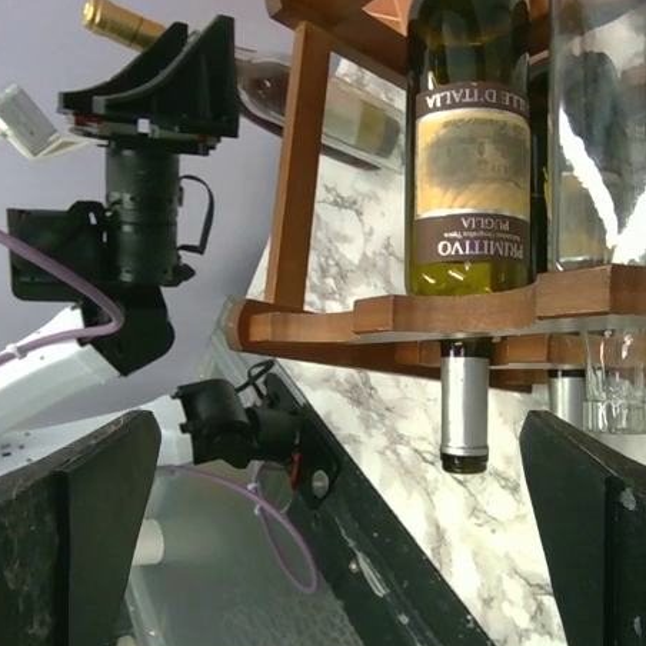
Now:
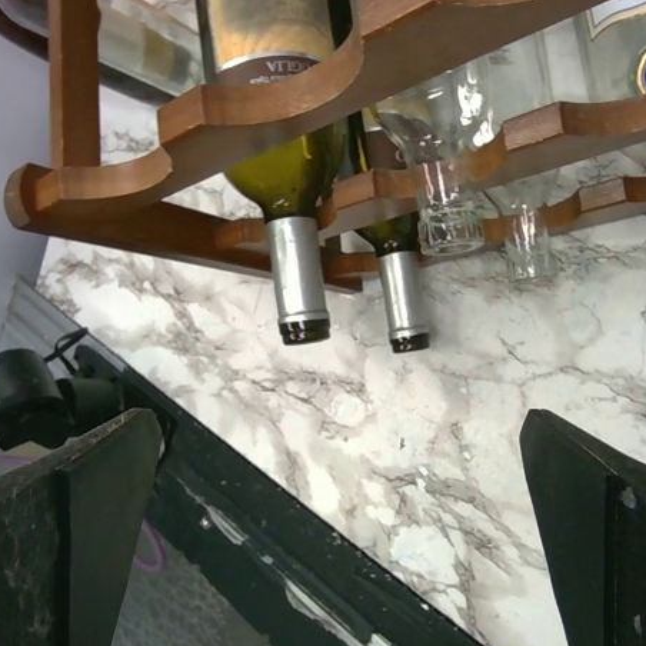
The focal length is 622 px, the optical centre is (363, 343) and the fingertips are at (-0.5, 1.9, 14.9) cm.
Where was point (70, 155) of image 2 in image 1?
[281, 290]
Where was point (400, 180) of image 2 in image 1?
[574, 347]
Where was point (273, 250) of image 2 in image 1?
[445, 382]
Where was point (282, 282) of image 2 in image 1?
[448, 415]
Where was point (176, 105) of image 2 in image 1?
[368, 306]
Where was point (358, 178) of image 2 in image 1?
[533, 337]
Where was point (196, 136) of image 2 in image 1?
[383, 332]
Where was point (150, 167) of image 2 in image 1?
[343, 326]
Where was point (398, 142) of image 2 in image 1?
[572, 330]
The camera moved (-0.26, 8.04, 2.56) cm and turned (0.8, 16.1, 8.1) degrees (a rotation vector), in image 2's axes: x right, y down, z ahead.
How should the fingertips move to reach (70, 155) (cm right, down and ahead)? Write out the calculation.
In image 1: (281, 290)
Lens distortion: small
With the camera's turn undone = (281, 290) rotated by (-0.8, -16.1, -8.1) degrees = (85, 321)
Shift in y = 321 - 155 = 166 px
Pixels from centre = 321 - 343 = -22 px
Depth = (focal length * move down - pixels from centre * move ahead) / shift = (622 * 8.04 - (-22) * 2.56) / 166 = (5000.88 - (-56.32)) / 166 = 5057.2 / 166 = 30.5 cm
Right of the camera ≈ -14.5 cm
Down from the camera ≈ -9.4 cm
From the fingertips = (right, down, depth) - fingertips = (-14.5, -9.4, 30.5) - (-0.5, 1.9, 14.9) = (-14.0, -11.3, 15.6) cm
Between the fingers? no
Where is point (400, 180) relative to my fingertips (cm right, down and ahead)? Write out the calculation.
In image 1: (574, 347)
Lens distortion: small
With the camera's turn undone = (574, 347) rotated by (-0.8, -16.1, -8.1) degrees = (391, 339)
Shift in y = 339 - 180 = 159 px
Pixels from centre = 339 - 343 = -4 px
Depth = (focal length * move down - pixels from centre * move ahead) / shift = (622 * 8.04 - (-4) * 2.56) / 159 = (5000.88 - (-10.24)) / 159 = 5011.12 / 159 = 31.5 cm
Right of the camera = (x - centre x) * depth / focal length = (400 - 363) * 31.5 / 622 = 1.9 cm
Down from the camera = (y - centre y) * depth / focal length = (180 - 343) * 31.5 / 622 = -8.3 cm
From the fingertips = (right, down, depth) - fingertips = (1.9, -8.3, 31.5) - (-0.5, 1.9, 14.9) = (2.4, -10.2, 16.6) cm
Between the fingers? no
